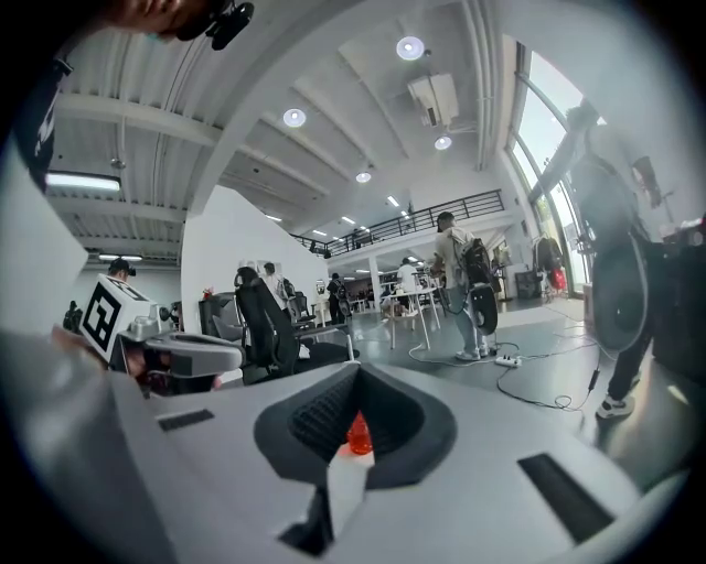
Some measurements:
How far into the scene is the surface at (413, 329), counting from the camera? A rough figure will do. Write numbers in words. Three hundred eight centimetres.
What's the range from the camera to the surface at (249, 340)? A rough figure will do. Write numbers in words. One hundred twenty-two centimetres.
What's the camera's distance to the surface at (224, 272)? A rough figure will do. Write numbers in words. Two hundred sixty-one centimetres.
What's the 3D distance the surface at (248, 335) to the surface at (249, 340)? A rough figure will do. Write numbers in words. Five centimetres.
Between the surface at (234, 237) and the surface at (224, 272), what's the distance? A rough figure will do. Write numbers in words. Eighty-four centimetres.
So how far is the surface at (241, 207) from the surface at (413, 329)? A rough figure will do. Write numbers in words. Four hundred sixty-four centimetres.
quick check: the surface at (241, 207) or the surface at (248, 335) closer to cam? The surface at (248, 335).
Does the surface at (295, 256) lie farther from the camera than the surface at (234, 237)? Yes.
